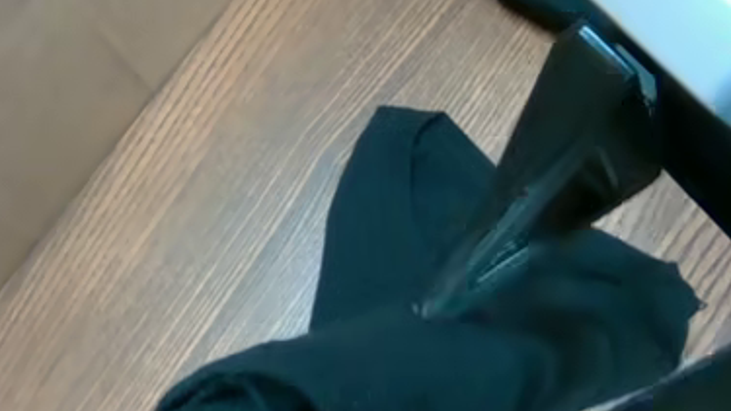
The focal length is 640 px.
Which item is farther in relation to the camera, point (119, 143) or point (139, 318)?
point (119, 143)

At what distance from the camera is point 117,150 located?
0.491m

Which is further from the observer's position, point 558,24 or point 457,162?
point 558,24

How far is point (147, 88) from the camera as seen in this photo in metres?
0.495

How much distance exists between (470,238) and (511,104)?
31.1 centimetres

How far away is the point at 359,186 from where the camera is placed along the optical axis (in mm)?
421

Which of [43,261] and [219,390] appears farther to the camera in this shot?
[43,261]

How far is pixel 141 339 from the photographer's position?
0.429 metres

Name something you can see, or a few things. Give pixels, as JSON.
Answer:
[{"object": "black T-shirt", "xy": [381, 373]}]

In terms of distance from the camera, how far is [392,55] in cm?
47.8

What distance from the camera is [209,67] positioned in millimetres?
505

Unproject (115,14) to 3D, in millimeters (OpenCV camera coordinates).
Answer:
(-171, -131, 433)

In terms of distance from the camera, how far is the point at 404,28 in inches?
19.10

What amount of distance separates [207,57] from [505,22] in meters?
0.232

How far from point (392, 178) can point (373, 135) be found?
3.9cm

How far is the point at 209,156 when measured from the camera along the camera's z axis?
1.556 feet

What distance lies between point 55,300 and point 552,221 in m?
0.401

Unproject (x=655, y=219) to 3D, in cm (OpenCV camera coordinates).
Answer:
(17.9, 0.9, 39.7)
